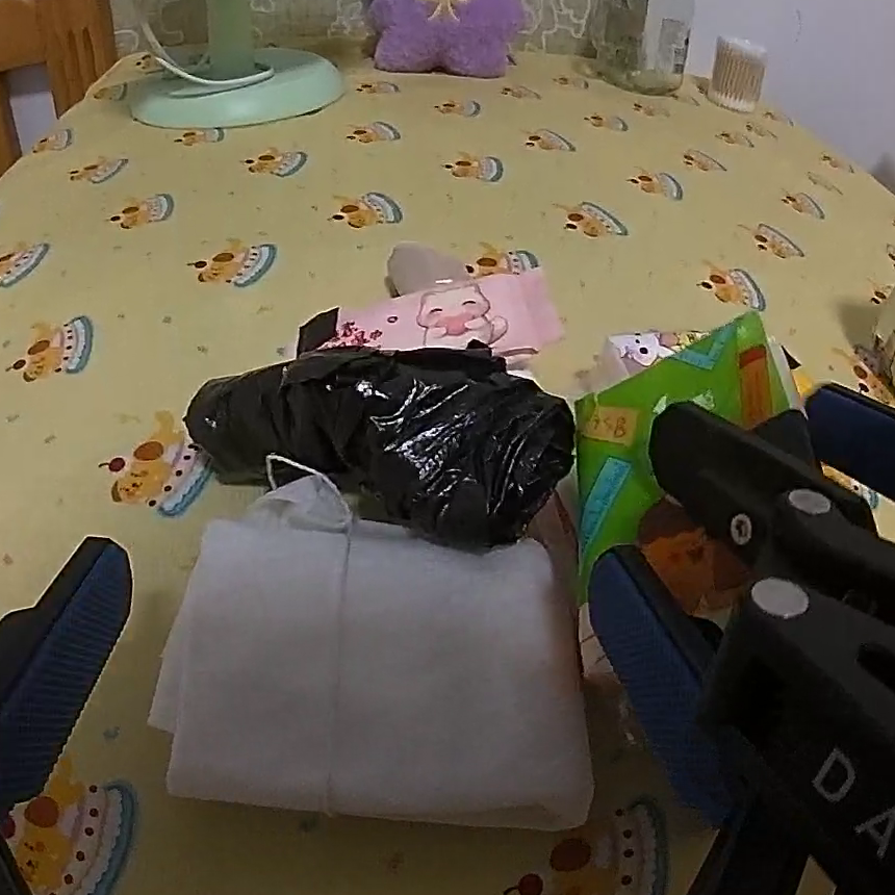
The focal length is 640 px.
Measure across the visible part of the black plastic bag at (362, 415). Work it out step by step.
True span ≈ 9.0 cm
Edges: (230, 377), (565, 474)
Span in pixels = √((565 − 230)² + (474 − 377)²) = 349 px
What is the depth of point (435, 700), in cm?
11.3
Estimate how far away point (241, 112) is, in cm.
41.9
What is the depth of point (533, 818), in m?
0.103
